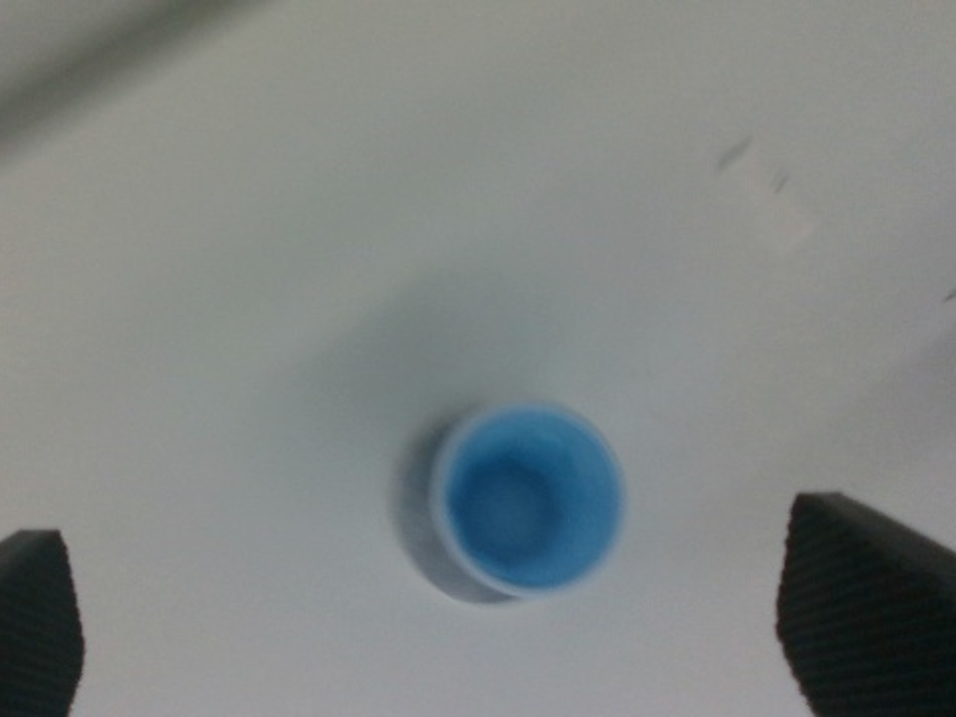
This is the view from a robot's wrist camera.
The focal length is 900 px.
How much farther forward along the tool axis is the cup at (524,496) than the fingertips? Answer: 0.248m
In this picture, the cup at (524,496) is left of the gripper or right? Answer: Right
